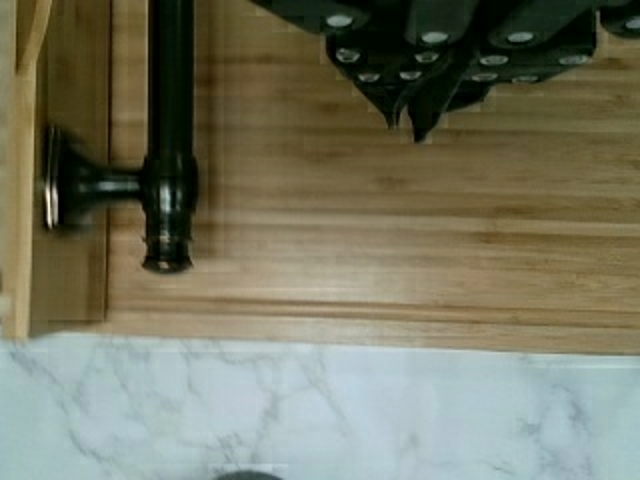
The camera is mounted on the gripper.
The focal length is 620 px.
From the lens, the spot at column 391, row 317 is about 35.8 cm away.
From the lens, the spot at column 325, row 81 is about 36.1 cm away.
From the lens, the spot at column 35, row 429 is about 37.2 cm away.
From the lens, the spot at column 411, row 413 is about 37.1 cm away.
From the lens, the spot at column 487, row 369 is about 37.1 cm away.
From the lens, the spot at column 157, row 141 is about 28.8 cm away.
